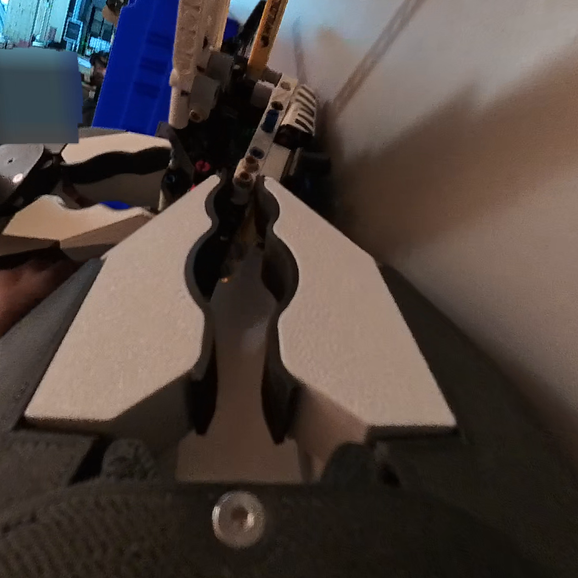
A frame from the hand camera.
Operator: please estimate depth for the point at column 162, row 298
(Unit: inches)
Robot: 3 inches
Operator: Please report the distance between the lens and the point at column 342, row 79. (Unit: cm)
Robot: 19 centimeters
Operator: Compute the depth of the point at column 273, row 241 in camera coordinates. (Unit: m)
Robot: 0.10 meters
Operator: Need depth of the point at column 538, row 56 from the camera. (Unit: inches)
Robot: 4 inches
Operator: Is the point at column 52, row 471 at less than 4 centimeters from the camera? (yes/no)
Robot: no
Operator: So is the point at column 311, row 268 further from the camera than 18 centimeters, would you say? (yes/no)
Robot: no
